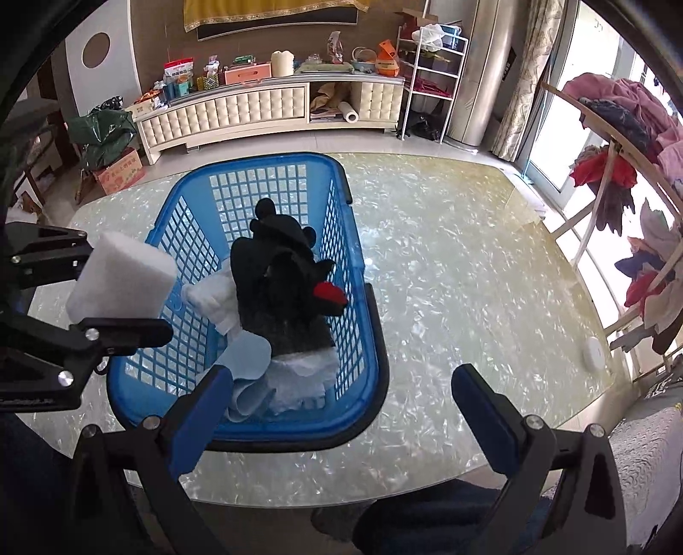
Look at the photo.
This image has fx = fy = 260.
distance point [194, 249] and point [477, 110]
In mm, please. Return JSON.
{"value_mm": 1815}
Tell me which of point [477, 110] and point [514, 424] is more distant from the lens. Return JSON.
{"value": "point [477, 110]"}
Of point [485, 272] and point [194, 249], which one is farther from the camera? Return JSON.
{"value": "point [485, 272]"}
Distance between point [425, 77] and point [475, 100] please
In mm, please. Return JSON.
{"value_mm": 355}
